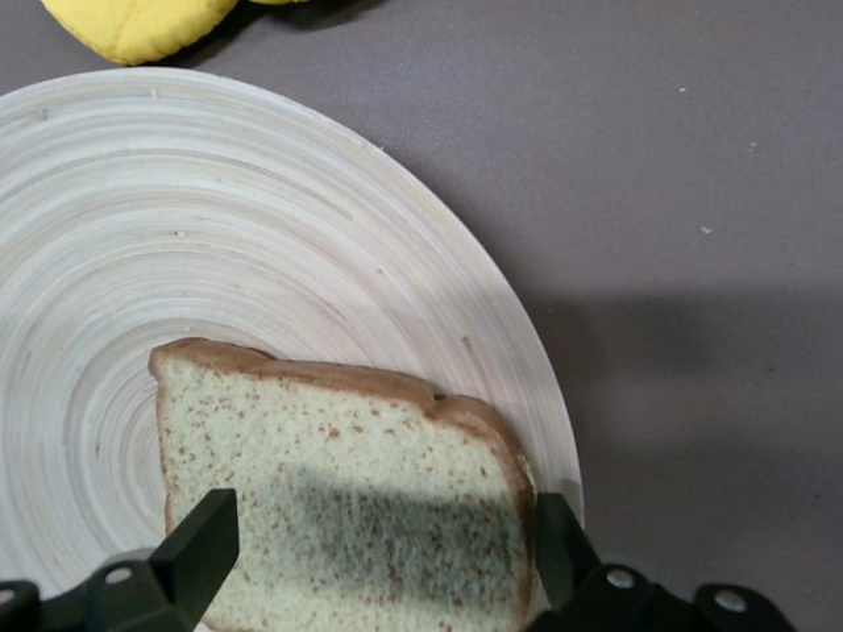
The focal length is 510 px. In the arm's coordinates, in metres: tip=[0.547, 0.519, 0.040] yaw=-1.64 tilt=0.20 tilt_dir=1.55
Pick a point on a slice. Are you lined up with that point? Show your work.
Slice: at (343, 479)
Spot straight below the gripper: (391, 503)
Gap right in the image: about -0.016 m
Gap up in the image: about 0.007 m
Image right, in the arm's axes = (cos(yaw), sin(yaw)) = (cos(-1.64), sin(-1.64)) = (-0.069, -0.998)
Image up, in the arm's axes = (-sin(yaw), cos(yaw)) = (0.998, -0.069)
Move = gap right * image right + gap up * image up = -0.016 * (-0.069, -0.998) + 0.007 * (0.998, -0.069) = (0.008, 0.015) m
Target = tip + move = (0.547, 0.519) + (0.008, 0.015) = (0.555, 0.534) m
Distance to move = sqrt(0.008^2 + 0.015^2) = 0.017 m
Lined up (within 0.02 m)? 0.017 < 0.02, so yes
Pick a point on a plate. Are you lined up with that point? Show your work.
Plate: at (198, 263)
Spot straight below the gripper: (391, 503)
Gap right in the image: about -0.076 m
Gap up in the image: about 0.077 m
Image right, in the arm's axes = (cos(yaw), sin(yaw)) = (cos(-1.64), sin(-1.64)) = (-0.069, -0.998)
Image up, in the arm's axes = (-sin(yaw), cos(yaw)) = (0.998, -0.069)
Move = gap right * image right + gap up * image up = -0.076 * (-0.069, -0.998) + 0.077 * (0.998, -0.069) = (0.082, 0.071) m
Target = tip + move = (0.547, 0.519) + (0.082, 0.071) = (0.629, 0.590) m
Distance to move = sqrt(0.082^2 + 0.071^2) = 0.108 m
Lined up (within 0.02 m)? 0.108 >= 0.02, so no
